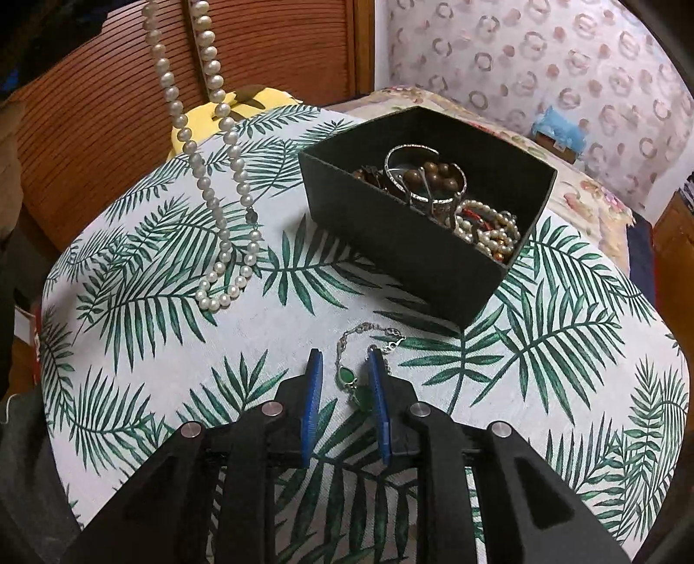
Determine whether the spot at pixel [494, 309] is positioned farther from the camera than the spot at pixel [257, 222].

no

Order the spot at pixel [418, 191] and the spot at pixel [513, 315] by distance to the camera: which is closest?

The spot at pixel [513, 315] sits closer.

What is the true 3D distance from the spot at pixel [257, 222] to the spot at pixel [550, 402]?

Approximately 0.229 meters.

